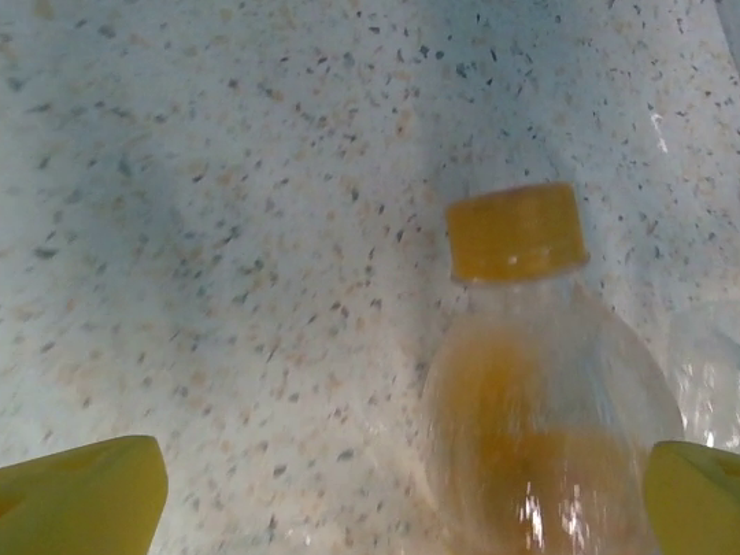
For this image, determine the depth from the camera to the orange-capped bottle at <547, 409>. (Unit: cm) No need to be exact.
I'd estimate 11 centimeters.
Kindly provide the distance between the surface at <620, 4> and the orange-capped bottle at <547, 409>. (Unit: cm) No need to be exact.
About 13 centimeters apart.
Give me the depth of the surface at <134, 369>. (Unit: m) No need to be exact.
Around 0.13 meters.
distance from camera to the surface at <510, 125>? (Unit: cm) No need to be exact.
15 centimeters or so.
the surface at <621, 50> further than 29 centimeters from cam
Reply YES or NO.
NO
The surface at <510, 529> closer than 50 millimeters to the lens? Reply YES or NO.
NO
